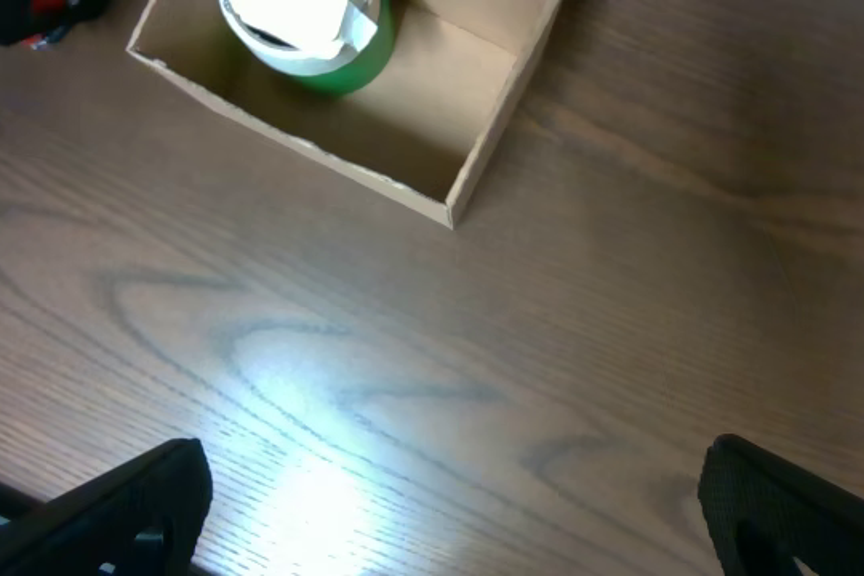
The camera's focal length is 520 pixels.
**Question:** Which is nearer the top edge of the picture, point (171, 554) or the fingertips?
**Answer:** the fingertips

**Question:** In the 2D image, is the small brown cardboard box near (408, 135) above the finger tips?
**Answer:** yes

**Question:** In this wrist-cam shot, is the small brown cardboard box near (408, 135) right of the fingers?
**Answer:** no

